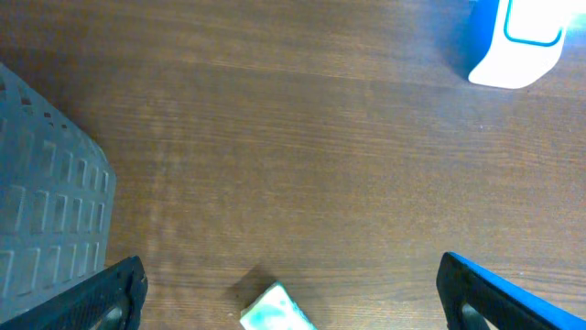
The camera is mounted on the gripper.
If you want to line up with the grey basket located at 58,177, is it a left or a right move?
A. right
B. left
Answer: B
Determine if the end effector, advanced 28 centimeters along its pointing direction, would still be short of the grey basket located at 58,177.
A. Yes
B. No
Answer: B
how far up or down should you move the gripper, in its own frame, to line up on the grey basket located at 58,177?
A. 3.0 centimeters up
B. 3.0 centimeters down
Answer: B
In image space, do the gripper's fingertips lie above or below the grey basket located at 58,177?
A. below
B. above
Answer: A
